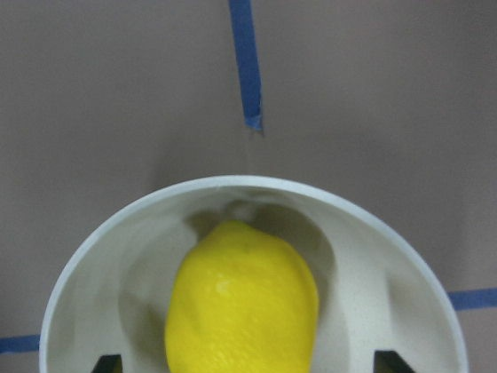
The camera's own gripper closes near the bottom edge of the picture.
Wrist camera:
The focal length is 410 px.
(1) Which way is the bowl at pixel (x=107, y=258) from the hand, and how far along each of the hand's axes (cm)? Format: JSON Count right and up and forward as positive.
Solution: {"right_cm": -5.4, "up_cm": 3.9, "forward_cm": 0.7}
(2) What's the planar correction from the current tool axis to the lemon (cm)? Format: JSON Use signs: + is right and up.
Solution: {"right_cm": -0.2, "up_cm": 1.7}
